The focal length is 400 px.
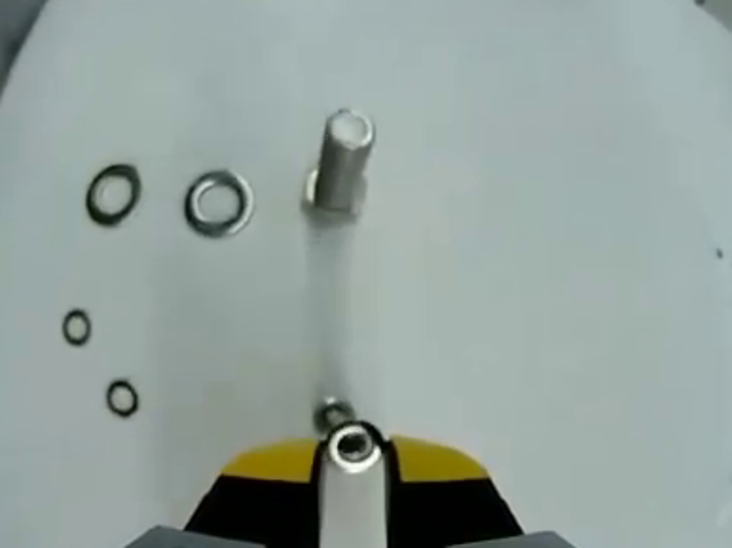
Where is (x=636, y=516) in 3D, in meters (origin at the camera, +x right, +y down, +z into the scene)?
(0.196, 0.174, 0.200)

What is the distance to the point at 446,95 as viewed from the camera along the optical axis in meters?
0.232

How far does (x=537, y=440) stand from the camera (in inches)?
7.76

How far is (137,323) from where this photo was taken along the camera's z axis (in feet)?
0.565

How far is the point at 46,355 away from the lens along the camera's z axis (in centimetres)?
15.8

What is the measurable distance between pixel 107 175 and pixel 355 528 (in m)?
0.227

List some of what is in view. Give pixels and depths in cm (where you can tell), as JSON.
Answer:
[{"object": "small washer", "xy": [349, 452]}, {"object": "large bolt", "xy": [338, 160], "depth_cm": 14.8}]

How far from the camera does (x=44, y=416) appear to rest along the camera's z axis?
0.495 feet

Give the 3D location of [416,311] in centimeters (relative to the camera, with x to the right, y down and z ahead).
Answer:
(2.5, 1.9, 19.9)

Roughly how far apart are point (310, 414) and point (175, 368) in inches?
2.66

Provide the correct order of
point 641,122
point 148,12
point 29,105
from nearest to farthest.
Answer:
point 29,105, point 148,12, point 641,122

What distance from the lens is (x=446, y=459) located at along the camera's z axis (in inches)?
3.92

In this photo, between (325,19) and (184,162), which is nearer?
(184,162)

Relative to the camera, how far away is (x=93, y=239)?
17.5cm

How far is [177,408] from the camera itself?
16.8 centimetres

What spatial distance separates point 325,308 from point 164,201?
10.0cm

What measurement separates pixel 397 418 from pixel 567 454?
0.111 meters

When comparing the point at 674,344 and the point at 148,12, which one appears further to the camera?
the point at 674,344
